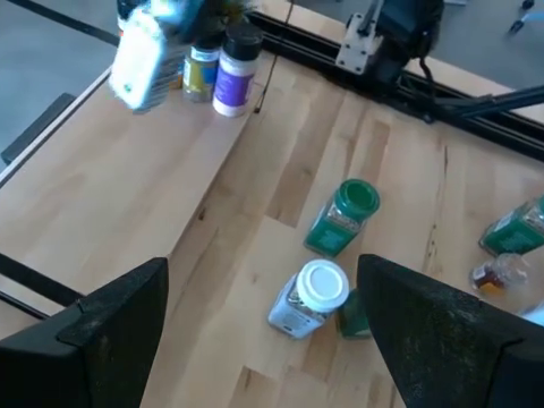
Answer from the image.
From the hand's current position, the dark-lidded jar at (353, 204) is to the right.
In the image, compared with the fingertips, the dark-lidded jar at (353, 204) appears higher.
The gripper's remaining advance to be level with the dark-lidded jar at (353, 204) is 256mm.
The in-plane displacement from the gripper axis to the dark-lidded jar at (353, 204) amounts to 119mm right and 69mm down.
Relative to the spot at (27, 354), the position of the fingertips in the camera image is higher.
